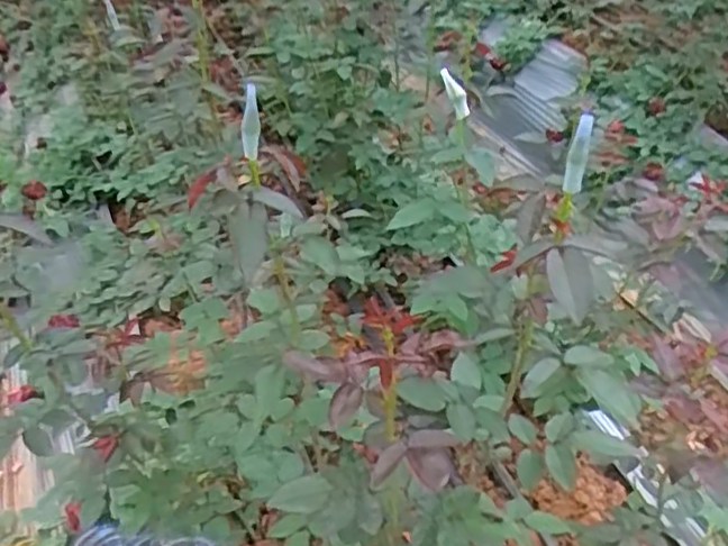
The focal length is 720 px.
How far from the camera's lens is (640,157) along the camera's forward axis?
2044 mm

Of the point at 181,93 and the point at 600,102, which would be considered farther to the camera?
the point at 600,102

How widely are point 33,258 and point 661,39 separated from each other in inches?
73.15

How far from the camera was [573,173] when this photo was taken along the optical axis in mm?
500

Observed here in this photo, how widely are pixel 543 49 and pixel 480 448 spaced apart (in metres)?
2.17

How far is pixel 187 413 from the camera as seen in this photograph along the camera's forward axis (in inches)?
32.39

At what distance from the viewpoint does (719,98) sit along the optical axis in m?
1.97

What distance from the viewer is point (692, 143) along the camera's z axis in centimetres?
198.2

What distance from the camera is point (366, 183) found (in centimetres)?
138.1

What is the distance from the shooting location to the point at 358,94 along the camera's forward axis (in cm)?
151.5

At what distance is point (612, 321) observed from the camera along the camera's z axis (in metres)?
0.95

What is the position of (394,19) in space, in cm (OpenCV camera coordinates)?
(5.9, -48.3, 138.2)

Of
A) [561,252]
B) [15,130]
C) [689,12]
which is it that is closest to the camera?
[561,252]

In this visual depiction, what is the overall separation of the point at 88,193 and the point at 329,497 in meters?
1.20

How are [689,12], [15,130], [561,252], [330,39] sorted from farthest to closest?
[689,12], [15,130], [330,39], [561,252]

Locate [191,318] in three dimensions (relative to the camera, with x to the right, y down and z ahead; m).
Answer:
(-0.229, 0.060, 0.960)

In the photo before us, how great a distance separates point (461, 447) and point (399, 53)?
961mm

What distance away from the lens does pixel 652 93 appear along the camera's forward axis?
2067 millimetres

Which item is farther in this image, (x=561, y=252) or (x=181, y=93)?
(x=181, y=93)

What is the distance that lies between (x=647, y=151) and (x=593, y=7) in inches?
30.81

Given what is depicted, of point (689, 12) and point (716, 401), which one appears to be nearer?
point (716, 401)

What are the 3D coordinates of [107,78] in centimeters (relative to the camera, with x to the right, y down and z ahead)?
(-49.2, -37.3, 138.7)

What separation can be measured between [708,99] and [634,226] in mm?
1248
